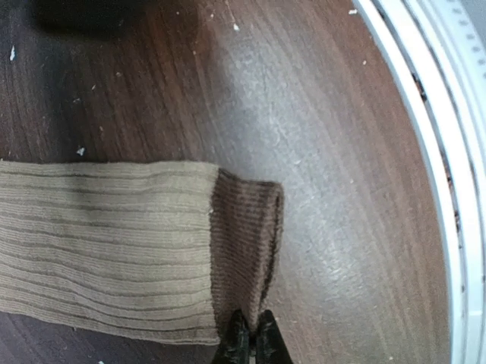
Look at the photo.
**A person facing the same way as the camera: which side of the tan ribbed sock @ (x=147, y=252) is the brown knit cuff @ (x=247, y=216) on for them, left or right?**
Right

**If a tracker's offset is estimated x minus true x (rightward positive), and it put the estimate on the brown knit cuff when the truth was the tan ribbed sock @ (x=147, y=252), is the offset negative or positive?**
Positive

